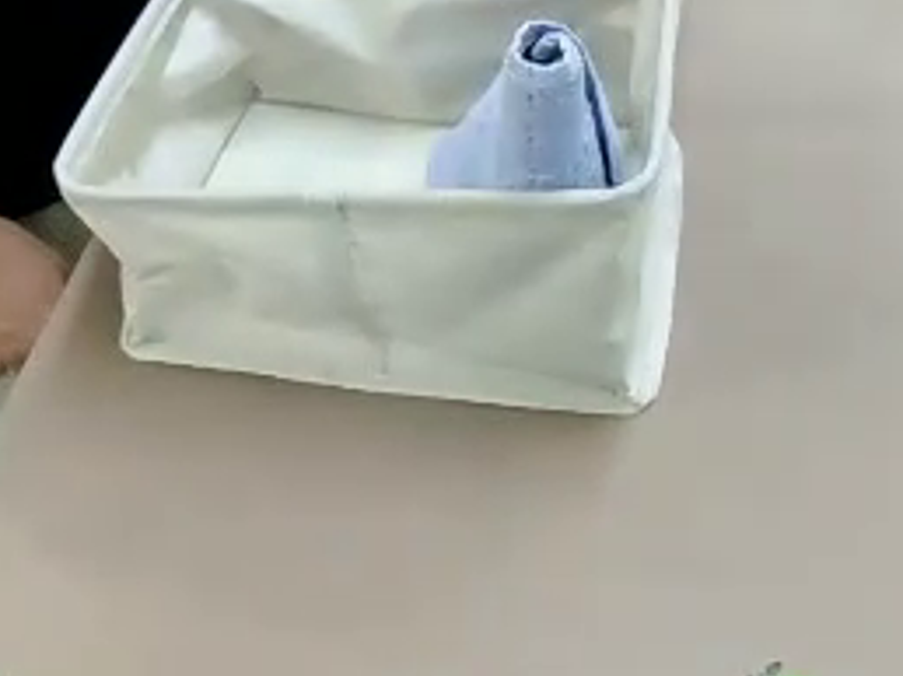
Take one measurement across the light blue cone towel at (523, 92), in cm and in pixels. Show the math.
Physical size ≈ 6.8 cm
Edges: (523, 26), (523, 190)
Size in the image = 190 − 26 = 164 px
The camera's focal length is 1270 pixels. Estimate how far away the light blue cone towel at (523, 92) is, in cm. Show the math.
Distance = focal length × physical size / size in the image = 1270 × 6.8 / 164 = 52.7 cm
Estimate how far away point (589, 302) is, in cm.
55.4
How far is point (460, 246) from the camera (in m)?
0.538
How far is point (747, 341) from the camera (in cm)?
62.6
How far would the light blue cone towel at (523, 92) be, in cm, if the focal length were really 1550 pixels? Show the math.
Distance = focal length × physical size / size in the image = 1550 × 6.8 / 164 = 64.3 cm
